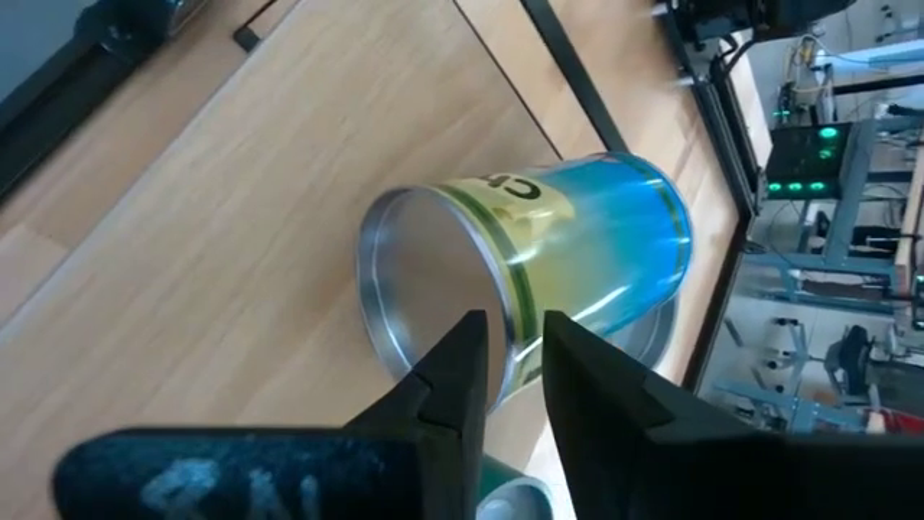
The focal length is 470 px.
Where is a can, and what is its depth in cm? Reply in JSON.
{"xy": [563, 237], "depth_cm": 12.7}
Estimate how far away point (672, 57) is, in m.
0.589
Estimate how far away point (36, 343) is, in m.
0.101
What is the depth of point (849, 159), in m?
3.179
